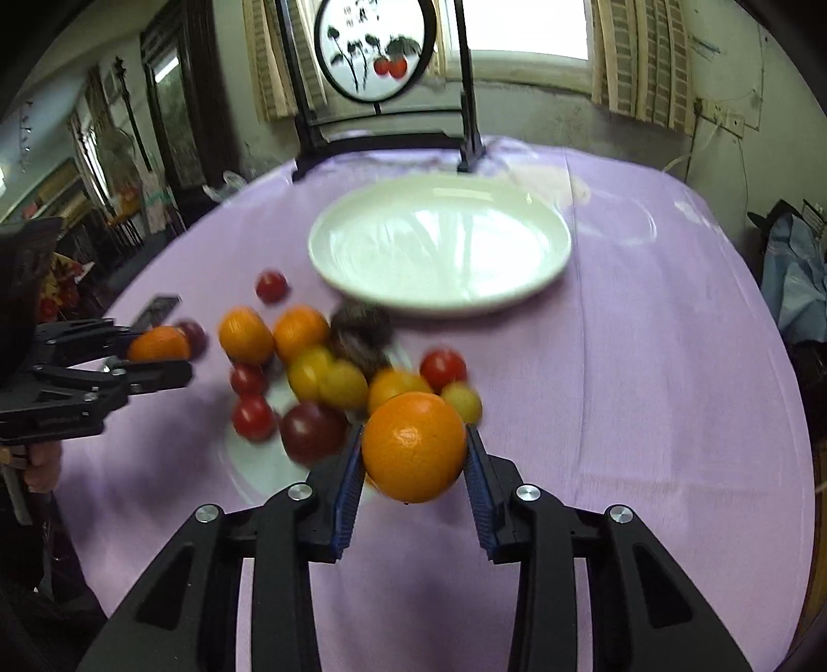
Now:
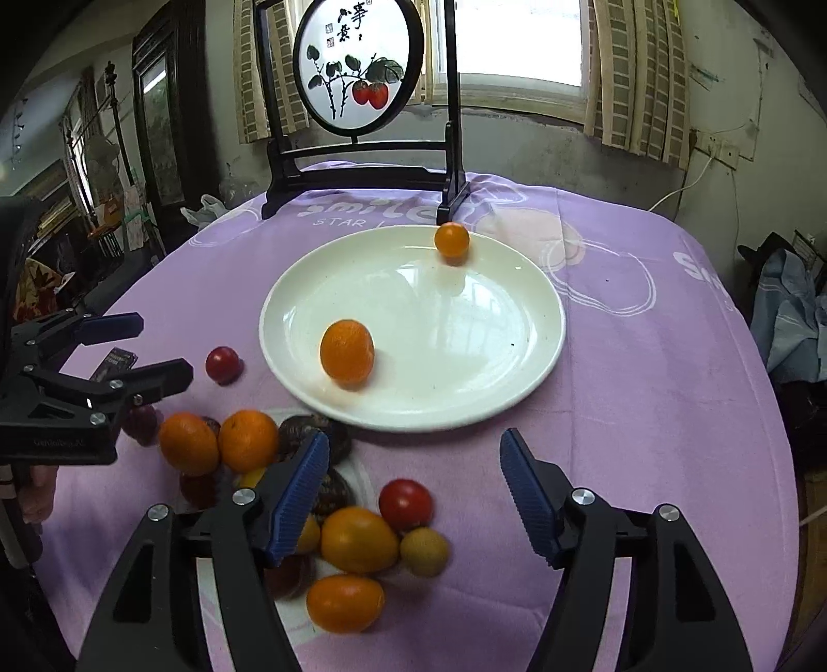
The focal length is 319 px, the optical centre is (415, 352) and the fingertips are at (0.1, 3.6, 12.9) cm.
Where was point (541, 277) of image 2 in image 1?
[549, 209]
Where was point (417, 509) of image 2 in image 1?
[454, 366]
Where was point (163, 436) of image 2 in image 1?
[221, 330]
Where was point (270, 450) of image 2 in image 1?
[321, 334]
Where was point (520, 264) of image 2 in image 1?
[531, 199]
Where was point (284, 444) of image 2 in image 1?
[333, 330]
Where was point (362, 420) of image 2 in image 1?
[402, 305]
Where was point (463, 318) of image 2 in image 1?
[484, 241]
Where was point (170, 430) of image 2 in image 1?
[231, 321]
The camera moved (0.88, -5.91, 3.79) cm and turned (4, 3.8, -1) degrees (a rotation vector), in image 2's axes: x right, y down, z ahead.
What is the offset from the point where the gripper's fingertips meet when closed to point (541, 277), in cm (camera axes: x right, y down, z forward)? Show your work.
In image 1: (549, 209)
Lens distortion: too large to triangulate
Depth ≈ 27.7 cm
Right of the camera ≈ 11.8 cm
Down from the camera ≈ -7.0 cm
Offset = (right, down, depth) − fingertips = (11.8, -7.0, 27.7) − (0.1, 3.6, 12.9) = (11.7, -10.6, 14.8) cm
Between the fingers? no
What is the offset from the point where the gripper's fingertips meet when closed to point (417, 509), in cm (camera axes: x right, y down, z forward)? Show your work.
In image 1: (454, 366)
Lens distortion: too large to triangulate
Depth ≈ 15.1 cm
Right of the camera ≈ 0.1 cm
Down from the camera ≈ 8.1 cm
Offset = (right, down, depth) − fingertips = (0.1, 8.1, 15.1) − (0.1, 3.6, 12.9) = (0.0, 4.5, 2.2) cm
Between the fingers? no
